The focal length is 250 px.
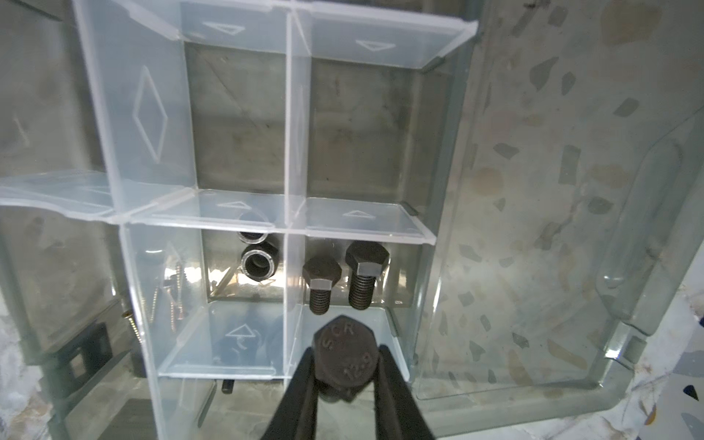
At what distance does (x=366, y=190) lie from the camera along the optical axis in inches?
6.16

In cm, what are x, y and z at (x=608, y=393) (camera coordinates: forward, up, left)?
(22.2, -14.7, -23.4)

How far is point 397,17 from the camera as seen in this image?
0.266 feet

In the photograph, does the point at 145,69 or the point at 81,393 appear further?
the point at 81,393

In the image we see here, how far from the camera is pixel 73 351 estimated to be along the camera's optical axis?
137mm

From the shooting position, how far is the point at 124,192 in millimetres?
94

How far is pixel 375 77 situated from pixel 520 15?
3.29 inches

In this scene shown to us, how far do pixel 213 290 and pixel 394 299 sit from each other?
0.415 ft

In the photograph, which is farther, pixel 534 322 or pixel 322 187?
pixel 534 322

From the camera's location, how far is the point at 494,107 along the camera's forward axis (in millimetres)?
147

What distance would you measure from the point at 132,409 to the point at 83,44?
20.9 cm

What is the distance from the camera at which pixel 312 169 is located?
0.494ft

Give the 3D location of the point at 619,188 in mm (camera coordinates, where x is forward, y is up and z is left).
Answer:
(166, 19, -183)

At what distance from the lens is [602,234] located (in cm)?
17.5

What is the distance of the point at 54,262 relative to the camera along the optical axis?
16.0cm

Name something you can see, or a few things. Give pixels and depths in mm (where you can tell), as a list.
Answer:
- clear divider [293,152]
- hex bolt [348,350]: 84 mm

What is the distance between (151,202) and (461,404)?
26.6 centimetres
